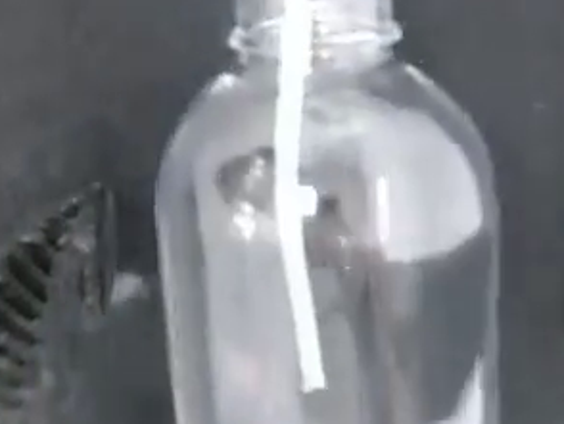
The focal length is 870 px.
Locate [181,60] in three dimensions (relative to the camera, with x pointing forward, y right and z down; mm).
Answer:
(123, -14, -22)

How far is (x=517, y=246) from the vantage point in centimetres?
15.1

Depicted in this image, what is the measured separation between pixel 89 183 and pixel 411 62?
5.3 centimetres

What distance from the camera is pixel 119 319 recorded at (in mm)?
132

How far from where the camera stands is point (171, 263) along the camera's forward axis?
11.4 centimetres

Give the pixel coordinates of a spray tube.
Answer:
[305,37]

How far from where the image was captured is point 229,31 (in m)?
0.124

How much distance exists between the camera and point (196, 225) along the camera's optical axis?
0.113 m

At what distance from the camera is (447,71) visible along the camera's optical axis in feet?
0.453

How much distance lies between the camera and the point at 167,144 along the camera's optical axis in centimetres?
12.7

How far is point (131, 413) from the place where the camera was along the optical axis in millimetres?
135

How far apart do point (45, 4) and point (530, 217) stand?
86 millimetres

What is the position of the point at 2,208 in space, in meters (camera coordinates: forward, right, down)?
(0.122, -0.040, 0.000)
